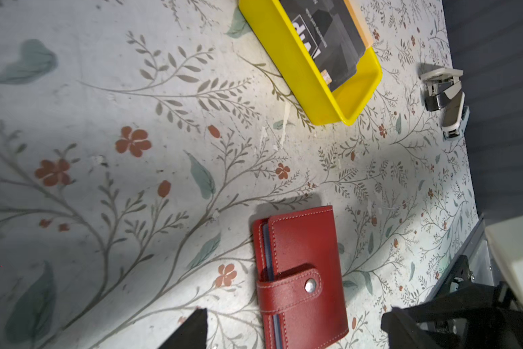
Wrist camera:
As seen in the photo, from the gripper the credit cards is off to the right.
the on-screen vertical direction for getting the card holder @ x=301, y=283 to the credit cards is up
